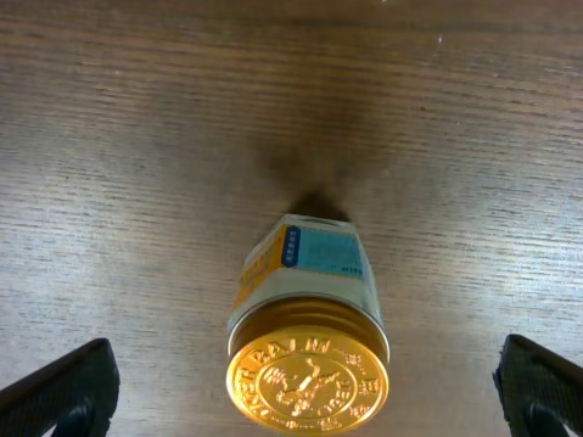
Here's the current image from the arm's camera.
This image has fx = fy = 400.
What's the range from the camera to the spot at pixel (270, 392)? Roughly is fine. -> 10 centimetres
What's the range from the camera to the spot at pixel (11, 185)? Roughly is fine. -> 14 centimetres
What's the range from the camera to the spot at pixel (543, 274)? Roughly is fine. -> 13 centimetres
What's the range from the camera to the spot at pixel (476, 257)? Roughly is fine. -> 13 centimetres
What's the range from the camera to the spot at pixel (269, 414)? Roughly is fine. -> 10 centimetres
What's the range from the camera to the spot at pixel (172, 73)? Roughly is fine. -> 11 centimetres
